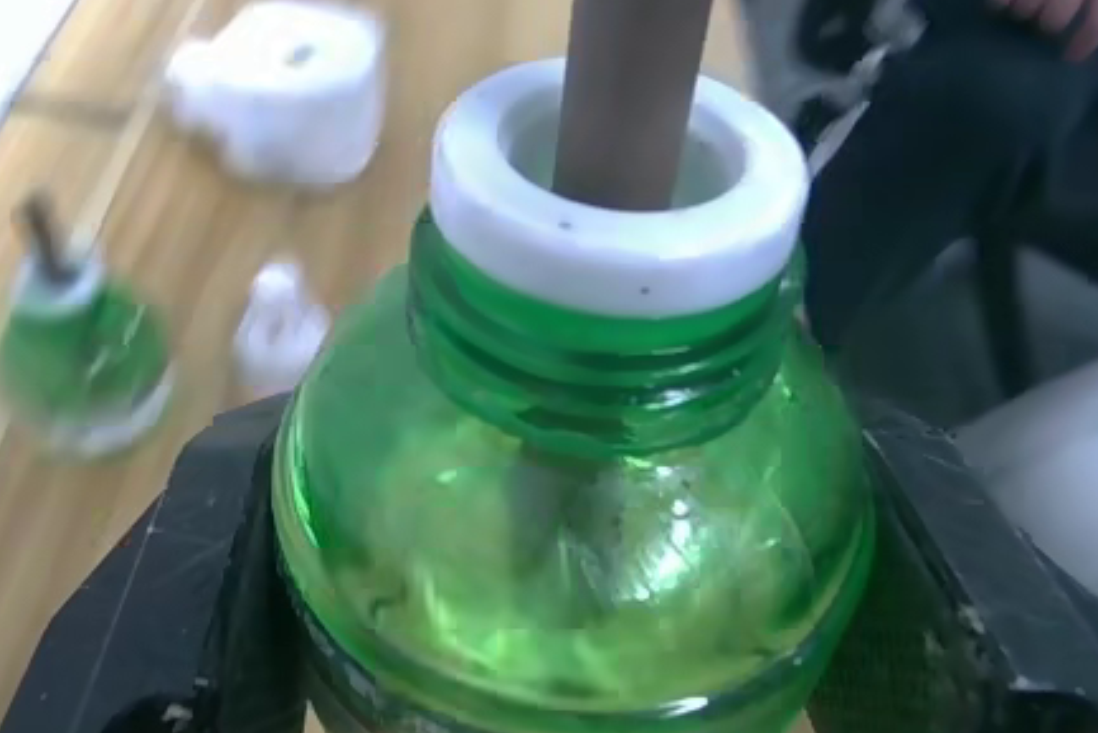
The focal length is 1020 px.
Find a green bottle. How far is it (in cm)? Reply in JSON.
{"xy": [576, 508], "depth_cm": 6.2}
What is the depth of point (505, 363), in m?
0.06
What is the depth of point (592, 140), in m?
0.06
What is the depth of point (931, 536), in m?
0.07
